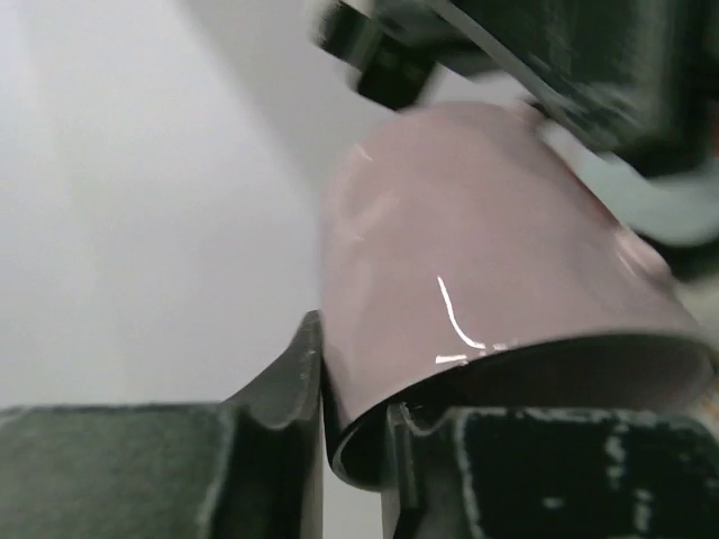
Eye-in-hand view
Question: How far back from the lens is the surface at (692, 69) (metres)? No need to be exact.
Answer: Around 0.09 metres.

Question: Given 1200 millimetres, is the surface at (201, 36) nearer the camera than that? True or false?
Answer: True.

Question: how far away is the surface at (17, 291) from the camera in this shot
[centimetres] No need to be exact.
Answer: It's roughly 46 centimetres from the lens.

